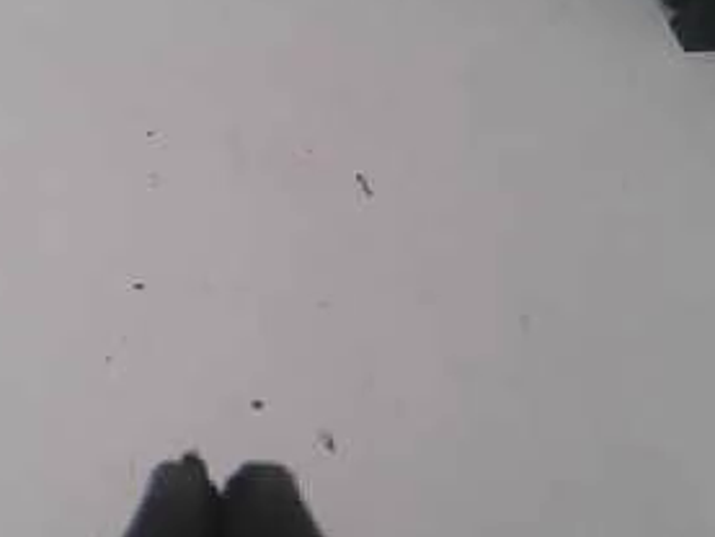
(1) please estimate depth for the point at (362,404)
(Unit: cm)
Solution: Roughly 29.5cm.
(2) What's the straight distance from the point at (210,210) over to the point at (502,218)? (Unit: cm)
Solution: Roughly 7.8cm.
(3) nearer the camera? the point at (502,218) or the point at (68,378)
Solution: The point at (68,378).
